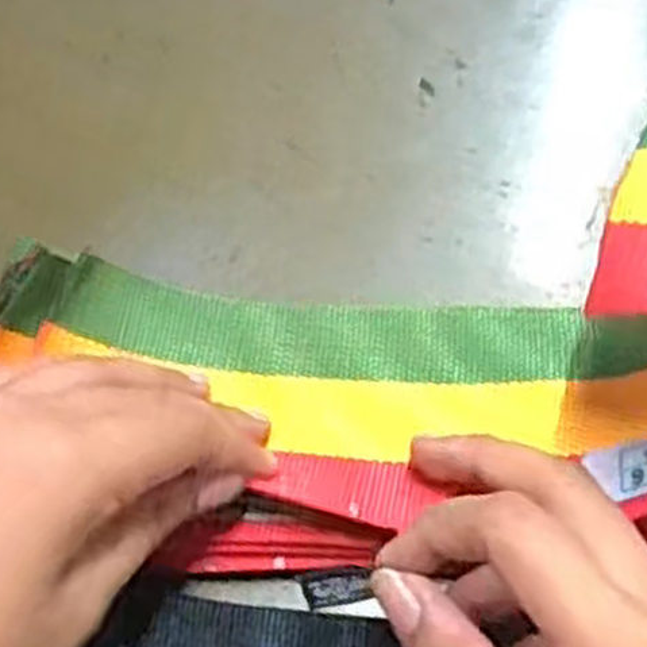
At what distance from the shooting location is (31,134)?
0.42m

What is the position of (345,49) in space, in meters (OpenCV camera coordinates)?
(0.009, -0.111, 0.430)

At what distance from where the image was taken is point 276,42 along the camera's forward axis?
43.6 centimetres

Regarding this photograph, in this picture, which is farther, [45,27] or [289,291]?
[45,27]

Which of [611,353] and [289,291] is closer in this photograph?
[611,353]

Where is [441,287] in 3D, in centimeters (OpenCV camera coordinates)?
(4.1, -1.3, 37.6)

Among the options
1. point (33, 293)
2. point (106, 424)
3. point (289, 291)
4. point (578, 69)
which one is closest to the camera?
point (106, 424)

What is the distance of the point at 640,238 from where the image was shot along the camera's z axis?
0.921 ft

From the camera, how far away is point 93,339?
1.106 ft

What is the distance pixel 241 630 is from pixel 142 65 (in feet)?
0.76

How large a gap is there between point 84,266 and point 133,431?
0.260 feet

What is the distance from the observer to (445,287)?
1.234 feet

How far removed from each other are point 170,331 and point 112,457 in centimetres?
9.6

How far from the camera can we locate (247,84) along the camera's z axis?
42.7 centimetres

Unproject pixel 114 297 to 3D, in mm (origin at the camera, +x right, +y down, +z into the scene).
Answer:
(-65, -8, 337)

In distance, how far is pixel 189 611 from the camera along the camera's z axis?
0.32m

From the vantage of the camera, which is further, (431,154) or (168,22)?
(168,22)

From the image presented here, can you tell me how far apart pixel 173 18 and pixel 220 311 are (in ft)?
0.52

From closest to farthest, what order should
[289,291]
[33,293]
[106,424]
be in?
1. [106,424]
2. [33,293]
3. [289,291]

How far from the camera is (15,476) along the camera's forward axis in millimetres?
250

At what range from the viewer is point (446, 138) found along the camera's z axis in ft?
1.33

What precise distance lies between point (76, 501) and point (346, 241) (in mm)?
168

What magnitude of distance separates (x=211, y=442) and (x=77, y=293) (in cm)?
7.7
